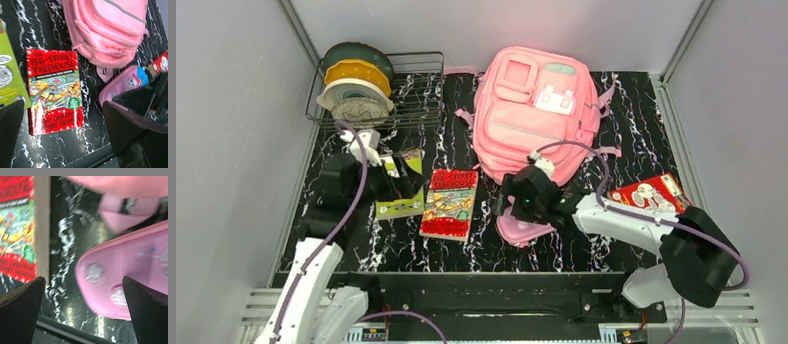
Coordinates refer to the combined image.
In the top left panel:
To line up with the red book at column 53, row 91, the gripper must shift left.
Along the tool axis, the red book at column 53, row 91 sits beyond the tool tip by 12 cm.
